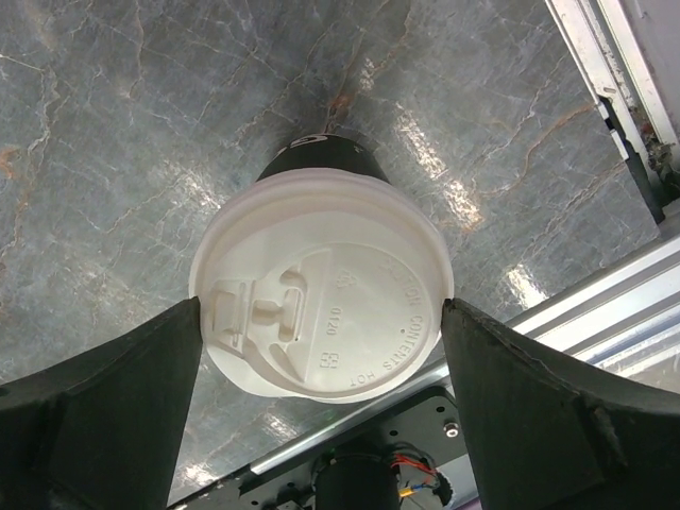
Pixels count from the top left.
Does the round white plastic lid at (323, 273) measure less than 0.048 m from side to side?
No.
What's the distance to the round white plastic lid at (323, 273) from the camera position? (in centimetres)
About 13.8 cm.
